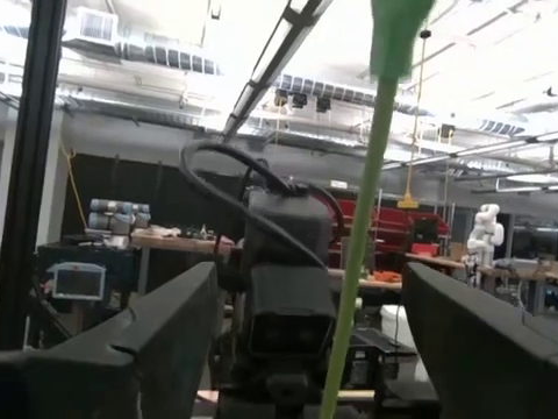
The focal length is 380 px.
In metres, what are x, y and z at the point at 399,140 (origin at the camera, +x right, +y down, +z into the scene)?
(1.643, -0.946, 5.155)

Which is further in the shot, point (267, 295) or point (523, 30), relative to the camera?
point (523, 30)

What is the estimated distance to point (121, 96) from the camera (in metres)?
4.694

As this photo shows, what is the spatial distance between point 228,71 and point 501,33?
2.624 m

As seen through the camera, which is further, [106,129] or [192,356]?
[106,129]

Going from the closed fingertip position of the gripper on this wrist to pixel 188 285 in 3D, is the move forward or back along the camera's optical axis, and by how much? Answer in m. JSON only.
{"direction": "back", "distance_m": 0.024}

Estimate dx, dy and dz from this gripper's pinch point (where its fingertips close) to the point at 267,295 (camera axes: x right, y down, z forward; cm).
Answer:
(-1.5, 2.8, 9.5)

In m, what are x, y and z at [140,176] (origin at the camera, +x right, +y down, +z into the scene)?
(-1.677, -0.399, 4.493)

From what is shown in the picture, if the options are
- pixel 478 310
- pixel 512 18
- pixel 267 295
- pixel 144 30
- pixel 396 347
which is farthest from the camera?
pixel 144 30

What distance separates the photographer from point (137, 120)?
487.6 cm

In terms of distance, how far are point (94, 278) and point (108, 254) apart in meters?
0.175

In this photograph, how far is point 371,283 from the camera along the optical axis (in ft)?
10.979

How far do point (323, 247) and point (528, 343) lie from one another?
194 millimetres

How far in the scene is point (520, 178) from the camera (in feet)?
17.462

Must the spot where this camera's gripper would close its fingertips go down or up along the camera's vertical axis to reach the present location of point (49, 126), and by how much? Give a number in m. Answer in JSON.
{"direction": "up", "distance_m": 0.148}

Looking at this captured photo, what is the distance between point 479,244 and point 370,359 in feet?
6.103

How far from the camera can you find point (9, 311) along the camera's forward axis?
1.787ft

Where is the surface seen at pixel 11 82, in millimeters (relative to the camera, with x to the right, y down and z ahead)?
(-3102, -1472, 4256)

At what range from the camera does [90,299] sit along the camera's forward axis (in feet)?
7.746

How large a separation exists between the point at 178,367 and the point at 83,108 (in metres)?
5.490

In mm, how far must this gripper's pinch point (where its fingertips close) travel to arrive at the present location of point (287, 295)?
100

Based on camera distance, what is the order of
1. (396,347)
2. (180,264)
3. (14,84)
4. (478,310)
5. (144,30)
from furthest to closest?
(14,84)
(144,30)
(180,264)
(396,347)
(478,310)

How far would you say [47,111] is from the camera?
563 mm

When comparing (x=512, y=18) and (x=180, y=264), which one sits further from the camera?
(x=512, y=18)

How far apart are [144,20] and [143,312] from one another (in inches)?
169.17

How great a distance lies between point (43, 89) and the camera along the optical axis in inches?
21.91

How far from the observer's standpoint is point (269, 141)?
5.220 meters
